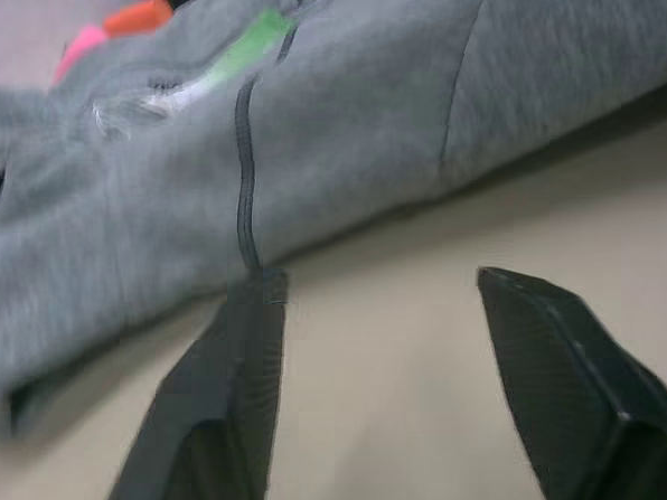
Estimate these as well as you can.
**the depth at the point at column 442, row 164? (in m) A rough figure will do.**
0.14 meters

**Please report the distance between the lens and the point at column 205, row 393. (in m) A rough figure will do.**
0.06 meters

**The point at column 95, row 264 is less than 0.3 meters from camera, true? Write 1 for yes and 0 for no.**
1

